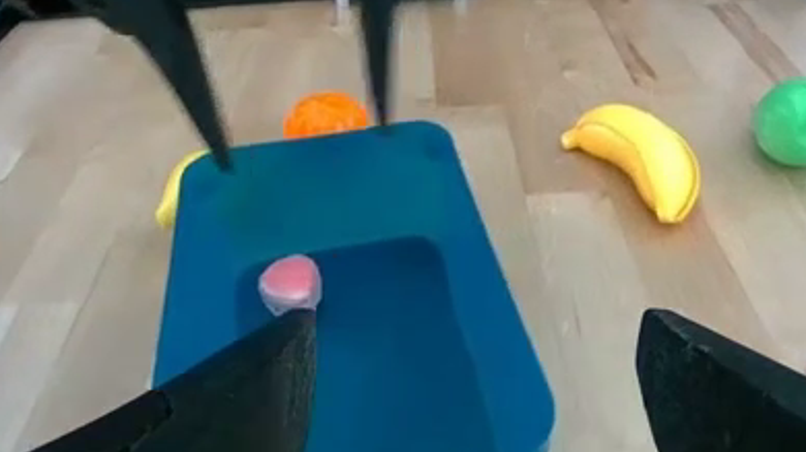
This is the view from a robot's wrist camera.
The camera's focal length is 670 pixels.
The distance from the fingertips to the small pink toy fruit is 208 millimetres.
